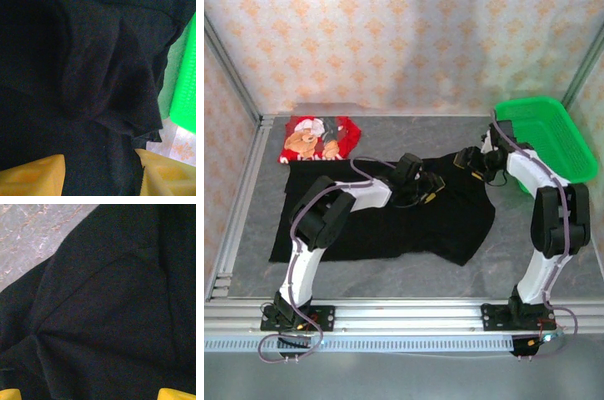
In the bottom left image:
[request] Is my end effector aligned on the cloth seen at (117, 318) inside 1 cm? Answer yes or no.
[reply] No
[request] gripper pushed 4 cm where it points... still short of the cloth seen at (117, 318)? Answer yes or no.
[reply] Yes
